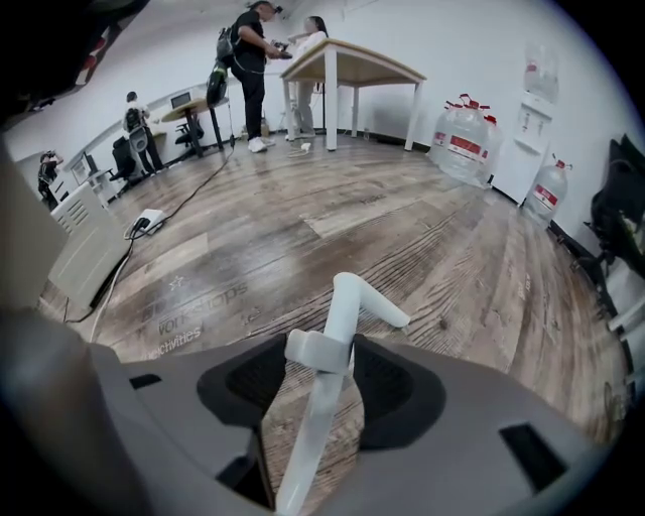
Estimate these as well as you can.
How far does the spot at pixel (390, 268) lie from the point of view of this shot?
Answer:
about 24.0 cm
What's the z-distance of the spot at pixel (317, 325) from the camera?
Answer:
about 18.4 cm
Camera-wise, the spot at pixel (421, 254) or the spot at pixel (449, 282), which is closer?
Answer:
the spot at pixel (449, 282)
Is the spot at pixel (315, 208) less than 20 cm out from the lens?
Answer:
no
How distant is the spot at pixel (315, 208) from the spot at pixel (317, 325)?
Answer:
about 28.8 cm
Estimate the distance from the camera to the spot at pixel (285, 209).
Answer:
about 37.7 cm
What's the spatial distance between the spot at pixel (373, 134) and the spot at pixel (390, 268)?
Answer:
about 234.8 cm
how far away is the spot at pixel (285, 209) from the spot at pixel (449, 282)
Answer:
about 39.1 cm
